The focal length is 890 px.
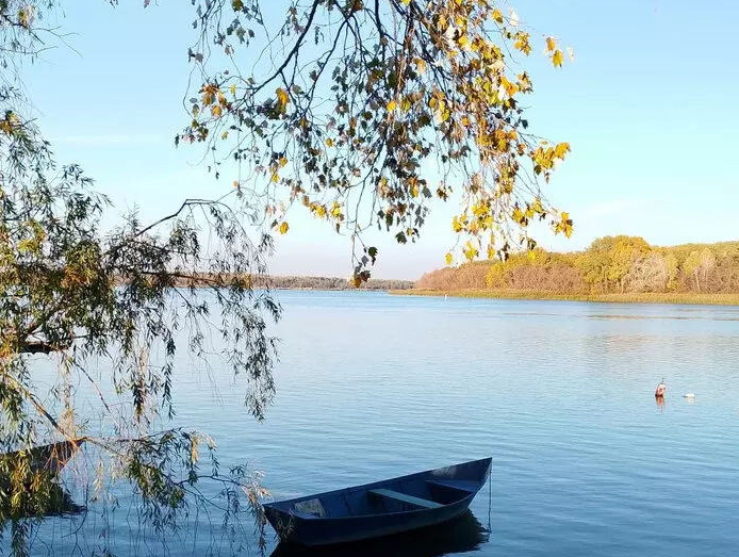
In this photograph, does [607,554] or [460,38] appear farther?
[607,554]

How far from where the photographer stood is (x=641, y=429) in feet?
93.5

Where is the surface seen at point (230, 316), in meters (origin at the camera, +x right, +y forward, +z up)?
(-1.56, 9.96, -0.43)

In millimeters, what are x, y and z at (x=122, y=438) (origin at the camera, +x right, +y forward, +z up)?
(-2527, 9067, -1639)

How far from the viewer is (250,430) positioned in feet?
87.0

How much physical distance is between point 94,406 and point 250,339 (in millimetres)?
15749

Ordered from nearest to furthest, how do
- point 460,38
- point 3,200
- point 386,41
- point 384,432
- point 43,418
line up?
point 460,38
point 386,41
point 3,200
point 43,418
point 384,432

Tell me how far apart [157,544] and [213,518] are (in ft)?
6.23

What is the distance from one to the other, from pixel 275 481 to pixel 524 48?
15837 millimetres

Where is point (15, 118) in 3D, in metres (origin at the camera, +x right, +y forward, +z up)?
(-3.42, 8.69, 1.54)

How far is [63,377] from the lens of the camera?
8810 mm

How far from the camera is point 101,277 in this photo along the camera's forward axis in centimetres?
866

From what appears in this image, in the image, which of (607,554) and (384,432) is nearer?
(607,554)

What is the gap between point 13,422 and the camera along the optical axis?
316 inches

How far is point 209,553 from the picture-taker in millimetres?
15164

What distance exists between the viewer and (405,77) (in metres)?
6.67

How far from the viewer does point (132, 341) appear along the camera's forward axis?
901cm

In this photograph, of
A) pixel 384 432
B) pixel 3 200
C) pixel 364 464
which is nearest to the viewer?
pixel 3 200

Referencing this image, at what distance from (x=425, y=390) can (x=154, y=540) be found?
21876mm

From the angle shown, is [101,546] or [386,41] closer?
[386,41]

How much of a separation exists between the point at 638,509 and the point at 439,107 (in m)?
15.1

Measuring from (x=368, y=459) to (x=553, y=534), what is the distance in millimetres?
6857

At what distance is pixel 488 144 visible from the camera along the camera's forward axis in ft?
19.6
